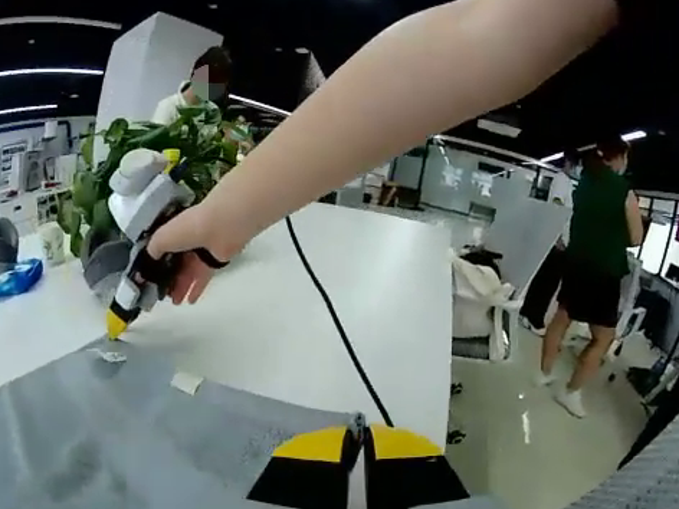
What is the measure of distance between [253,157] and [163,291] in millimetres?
163

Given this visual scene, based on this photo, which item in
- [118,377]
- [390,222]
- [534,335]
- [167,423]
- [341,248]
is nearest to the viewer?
[167,423]

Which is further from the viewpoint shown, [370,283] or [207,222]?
[370,283]

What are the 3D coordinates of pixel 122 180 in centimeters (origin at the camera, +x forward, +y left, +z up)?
(21.2, 19.0, 7.0)

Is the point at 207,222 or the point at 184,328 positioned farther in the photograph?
the point at 184,328

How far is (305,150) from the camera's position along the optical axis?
7.44 inches

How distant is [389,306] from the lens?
46.0 cm

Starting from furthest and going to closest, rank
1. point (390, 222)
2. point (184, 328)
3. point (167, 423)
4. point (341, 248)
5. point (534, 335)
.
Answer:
point (534, 335) > point (390, 222) > point (341, 248) > point (184, 328) > point (167, 423)

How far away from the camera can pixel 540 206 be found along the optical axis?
953mm

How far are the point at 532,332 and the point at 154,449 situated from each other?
8.844 feet

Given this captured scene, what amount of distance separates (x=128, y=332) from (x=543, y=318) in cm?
273.8

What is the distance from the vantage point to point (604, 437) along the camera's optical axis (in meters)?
0.935

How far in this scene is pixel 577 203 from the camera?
1322 millimetres

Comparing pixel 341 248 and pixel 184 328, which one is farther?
pixel 341 248

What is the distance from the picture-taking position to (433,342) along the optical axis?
0.369 m

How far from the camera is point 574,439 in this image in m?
0.976

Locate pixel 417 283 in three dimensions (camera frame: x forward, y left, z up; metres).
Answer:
(0.581, -0.153, -0.057)

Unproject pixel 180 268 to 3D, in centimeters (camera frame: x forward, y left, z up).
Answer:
(27.7, 16.1, -1.0)

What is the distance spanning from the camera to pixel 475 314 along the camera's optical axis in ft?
2.722

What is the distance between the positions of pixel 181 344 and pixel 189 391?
8.4 cm

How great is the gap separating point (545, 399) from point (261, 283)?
5.646 ft

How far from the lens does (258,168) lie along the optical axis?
205mm

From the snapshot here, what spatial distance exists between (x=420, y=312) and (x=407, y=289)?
92 mm
